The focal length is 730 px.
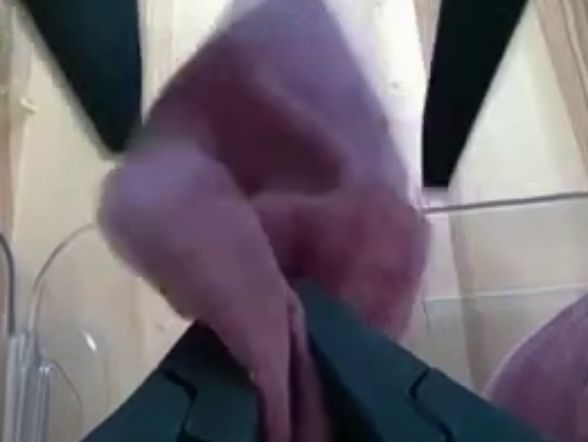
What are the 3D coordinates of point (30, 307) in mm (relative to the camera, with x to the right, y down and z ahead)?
(-135, 45, 364)

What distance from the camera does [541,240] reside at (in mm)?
337

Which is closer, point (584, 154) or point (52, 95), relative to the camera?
point (584, 154)

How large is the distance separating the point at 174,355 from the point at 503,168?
0.980ft

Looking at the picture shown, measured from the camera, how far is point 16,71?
1.392 ft

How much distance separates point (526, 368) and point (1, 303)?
0.252 meters

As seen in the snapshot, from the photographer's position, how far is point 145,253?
9.9 centimetres

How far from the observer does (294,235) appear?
114mm

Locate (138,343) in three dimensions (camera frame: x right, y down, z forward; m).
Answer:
(-0.075, 0.059, 0.348)

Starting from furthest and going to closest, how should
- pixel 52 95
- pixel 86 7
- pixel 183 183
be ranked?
pixel 52 95, pixel 86 7, pixel 183 183

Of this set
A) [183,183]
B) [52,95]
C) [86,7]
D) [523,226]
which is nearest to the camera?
[183,183]

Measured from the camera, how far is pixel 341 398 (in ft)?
0.247

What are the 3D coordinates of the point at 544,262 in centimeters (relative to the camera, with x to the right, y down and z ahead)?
(10.7, 1.8, 33.3)

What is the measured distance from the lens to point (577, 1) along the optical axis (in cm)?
37.9

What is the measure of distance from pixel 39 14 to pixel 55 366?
0.253 meters

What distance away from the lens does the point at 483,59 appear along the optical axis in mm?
115

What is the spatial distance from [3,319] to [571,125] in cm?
29.4

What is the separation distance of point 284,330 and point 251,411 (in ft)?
0.076

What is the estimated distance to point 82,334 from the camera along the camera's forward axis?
35.4 cm

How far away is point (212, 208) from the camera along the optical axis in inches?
4.12

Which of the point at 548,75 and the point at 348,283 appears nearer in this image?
the point at 348,283

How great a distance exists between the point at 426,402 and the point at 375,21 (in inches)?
13.82
